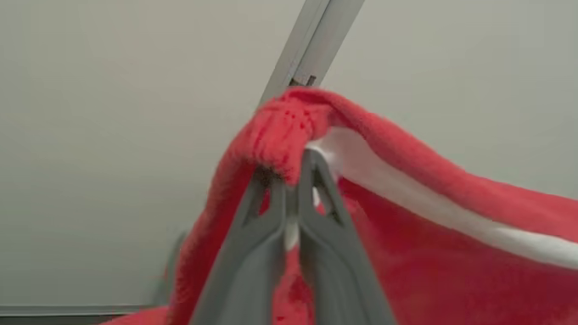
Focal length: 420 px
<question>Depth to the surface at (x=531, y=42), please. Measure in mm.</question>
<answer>601 millimeters.</answer>
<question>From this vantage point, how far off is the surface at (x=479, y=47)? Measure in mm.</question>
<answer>Approximately 576 millimeters.</answer>
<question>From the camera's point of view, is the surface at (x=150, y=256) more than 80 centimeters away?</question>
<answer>no</answer>
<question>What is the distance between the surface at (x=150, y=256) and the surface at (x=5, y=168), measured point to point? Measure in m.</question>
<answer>About 0.220 meters apart.</answer>
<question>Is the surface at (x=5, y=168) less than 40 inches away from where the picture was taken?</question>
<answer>yes</answer>
